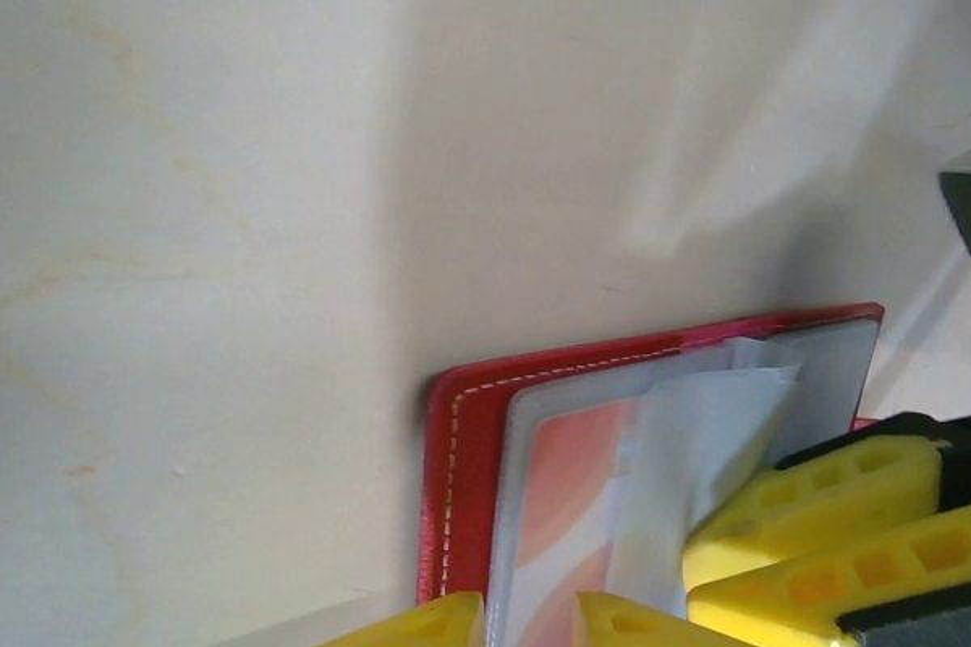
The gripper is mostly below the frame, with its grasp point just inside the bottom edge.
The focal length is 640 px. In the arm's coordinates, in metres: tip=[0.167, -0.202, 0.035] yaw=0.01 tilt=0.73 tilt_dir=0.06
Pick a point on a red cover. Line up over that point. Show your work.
Red cover: at (445, 469)
Going straight down, the gripper lands at: (466, 573)
Gap right in the picture ≈ -0.002 m
Gap up in the picture ≈ 0.021 m
Picture right, in the arm's axes = (cos(yaw), sin(yaw)) = (cos(0.01), sin(0.01)) = (1.000, 0.010)
Picture up, in the arm's axes = (-sin(yaw), cos(yaw)) = (-0.010, 1.000)
Move = gap right × picture right + gap up × picture up = -0.002 × (1.000, 0.010) + 0.021 × (-0.010, 1.000) = (-0.002, 0.021) m
Goal = tip + move = (0.167, -0.202) + (-0.002, 0.021) = (0.165, -0.181) m
Length of the move = √((-0.002)² + 0.021²) = 0.021 m
Lined up to begin with (within 0.02 m)? 0.021 ≥ 0.02, so no
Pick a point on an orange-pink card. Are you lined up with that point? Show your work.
Orange-pink card: at (567, 477)
Going straight down, the gripper lands at: (466, 573)
Gap right in the picture ≈ 0.023 m
Gap up in the picture ≈ 0.009 m
Picture right, in the arm's axes = (cos(yaw), sin(yaw)) = (cos(0.01), sin(0.01)) = (1.000, 0.010)
Picture up, in the arm's axes = (-sin(yaw), cos(yaw)) = (-0.010, 1.000)
Move = gap right × picture right + gap up × picture up = 0.023 × (1.000, 0.010) + 0.009 × (-0.010, 1.000) = (0.023, 0.009) m
Goal = tip + move = (0.167, -0.202) + (0.023, 0.009) = (0.190, -0.193) m
Length of the move = √(0.023² + 0.009²) = 0.025 m
Lined up (within 0.02 m)? 0.025 ≥ 0.02, so no
